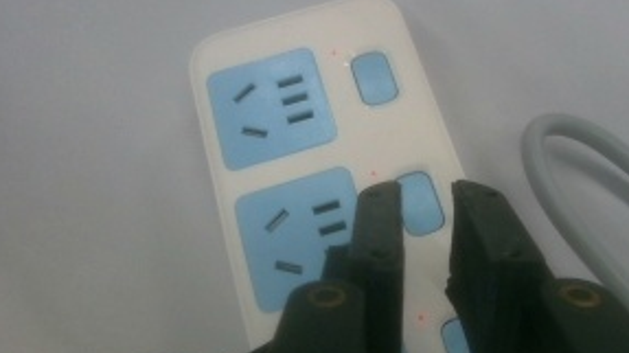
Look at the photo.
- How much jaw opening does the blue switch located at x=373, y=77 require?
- 0.011 m
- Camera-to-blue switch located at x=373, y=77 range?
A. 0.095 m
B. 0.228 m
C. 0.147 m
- C
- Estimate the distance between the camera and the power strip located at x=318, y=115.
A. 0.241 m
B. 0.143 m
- B
